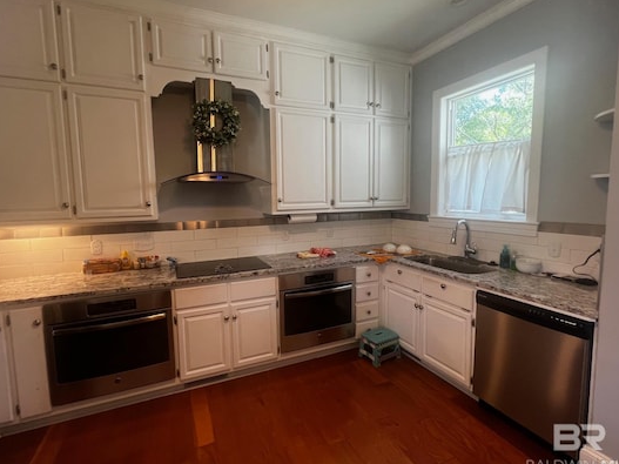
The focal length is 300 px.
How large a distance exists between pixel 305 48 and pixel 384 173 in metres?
1.44

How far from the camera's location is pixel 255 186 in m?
2.92

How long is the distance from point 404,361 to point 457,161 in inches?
76.0

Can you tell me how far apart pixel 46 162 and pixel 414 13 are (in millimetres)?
2979

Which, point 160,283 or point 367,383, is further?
point 367,383

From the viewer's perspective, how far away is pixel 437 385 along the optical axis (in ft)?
8.17

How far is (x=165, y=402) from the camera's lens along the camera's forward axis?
2.26 metres

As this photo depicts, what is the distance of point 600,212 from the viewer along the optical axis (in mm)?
1999

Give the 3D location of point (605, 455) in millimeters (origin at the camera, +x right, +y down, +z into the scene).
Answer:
(1434, 1082, 1590)

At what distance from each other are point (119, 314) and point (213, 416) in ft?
3.12

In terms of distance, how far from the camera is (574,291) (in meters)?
1.89

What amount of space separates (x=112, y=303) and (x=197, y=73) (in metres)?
1.83

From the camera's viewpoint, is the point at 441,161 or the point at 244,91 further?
the point at 441,161

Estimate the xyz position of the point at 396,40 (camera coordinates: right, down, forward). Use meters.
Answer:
(0.82, -1.84, 2.88)

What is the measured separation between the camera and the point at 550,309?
1738 mm

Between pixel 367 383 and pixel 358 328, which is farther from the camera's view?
pixel 358 328

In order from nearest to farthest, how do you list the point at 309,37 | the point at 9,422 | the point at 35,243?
the point at 9,422 < the point at 35,243 < the point at 309,37

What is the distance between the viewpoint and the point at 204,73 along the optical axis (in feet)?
7.76

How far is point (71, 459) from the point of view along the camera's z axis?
1747mm

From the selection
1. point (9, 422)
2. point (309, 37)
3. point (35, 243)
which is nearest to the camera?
point (9, 422)

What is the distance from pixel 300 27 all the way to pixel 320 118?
30.5 inches

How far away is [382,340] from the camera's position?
2.77 metres

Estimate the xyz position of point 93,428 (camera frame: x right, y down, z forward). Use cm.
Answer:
(-143, 129, 199)
